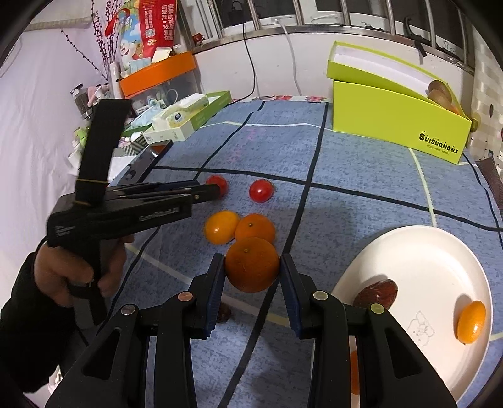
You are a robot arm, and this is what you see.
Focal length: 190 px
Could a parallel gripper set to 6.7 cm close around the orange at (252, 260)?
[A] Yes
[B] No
[A] Yes
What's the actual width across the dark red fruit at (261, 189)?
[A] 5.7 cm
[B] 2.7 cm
[B] 2.7 cm
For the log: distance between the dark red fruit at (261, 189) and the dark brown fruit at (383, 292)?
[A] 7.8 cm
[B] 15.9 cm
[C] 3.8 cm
[B] 15.9 cm
